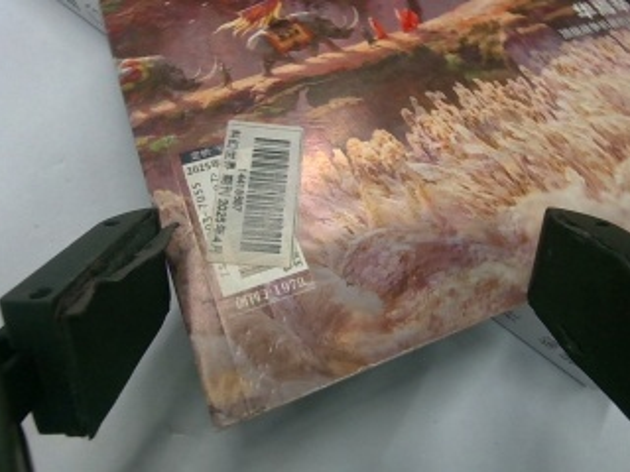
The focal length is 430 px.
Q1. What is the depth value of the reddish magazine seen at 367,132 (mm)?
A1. 110mm or so.

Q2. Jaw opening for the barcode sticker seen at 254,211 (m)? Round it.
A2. Best guess: 0.02m.

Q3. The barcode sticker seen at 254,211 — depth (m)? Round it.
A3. Its depth is about 0.10m.

